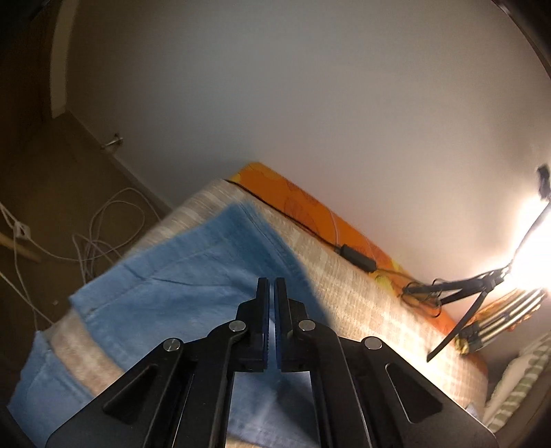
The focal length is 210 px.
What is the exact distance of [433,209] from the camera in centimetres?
28.0

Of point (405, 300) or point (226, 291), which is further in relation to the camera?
point (405, 300)

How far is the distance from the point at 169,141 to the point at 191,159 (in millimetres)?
89

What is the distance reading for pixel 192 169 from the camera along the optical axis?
0.476 meters

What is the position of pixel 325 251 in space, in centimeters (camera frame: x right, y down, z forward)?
(7.2, 3.2, 27.7)

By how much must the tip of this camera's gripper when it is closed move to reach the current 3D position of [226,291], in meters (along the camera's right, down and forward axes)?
(-0.044, 0.026, 0.063)

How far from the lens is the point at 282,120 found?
12.67 inches

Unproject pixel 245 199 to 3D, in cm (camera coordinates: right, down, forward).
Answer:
(-3.5, -3.9, 28.4)

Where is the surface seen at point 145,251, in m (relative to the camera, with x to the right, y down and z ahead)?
(-0.126, 0.024, 0.184)

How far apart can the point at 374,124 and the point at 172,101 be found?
424 mm

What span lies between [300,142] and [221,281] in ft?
0.840

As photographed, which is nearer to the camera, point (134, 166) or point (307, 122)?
point (307, 122)

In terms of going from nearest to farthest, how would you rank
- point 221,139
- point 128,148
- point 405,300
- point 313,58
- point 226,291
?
point 226,291 < point 313,58 < point 405,300 < point 221,139 < point 128,148

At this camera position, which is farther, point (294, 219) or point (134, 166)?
point (134, 166)

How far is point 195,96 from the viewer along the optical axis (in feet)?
1.172

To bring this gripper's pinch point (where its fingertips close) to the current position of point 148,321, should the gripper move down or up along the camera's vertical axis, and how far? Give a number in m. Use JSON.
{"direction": "down", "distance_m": 0.046}

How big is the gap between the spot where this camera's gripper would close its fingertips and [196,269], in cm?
10.0

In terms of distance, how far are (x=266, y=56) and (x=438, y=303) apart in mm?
583

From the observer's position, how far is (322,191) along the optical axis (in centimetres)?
36.4

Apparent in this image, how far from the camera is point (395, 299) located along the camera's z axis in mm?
277

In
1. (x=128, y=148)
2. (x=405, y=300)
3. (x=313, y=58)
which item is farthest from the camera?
(x=128, y=148)

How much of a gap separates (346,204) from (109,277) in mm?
361

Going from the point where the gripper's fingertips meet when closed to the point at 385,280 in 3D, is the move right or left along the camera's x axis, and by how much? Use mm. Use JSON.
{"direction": "right", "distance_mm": 185}

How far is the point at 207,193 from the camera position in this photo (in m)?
0.277

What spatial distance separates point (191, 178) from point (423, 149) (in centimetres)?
49.8

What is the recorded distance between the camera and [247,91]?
31.4 cm

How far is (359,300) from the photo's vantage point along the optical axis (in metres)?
0.243
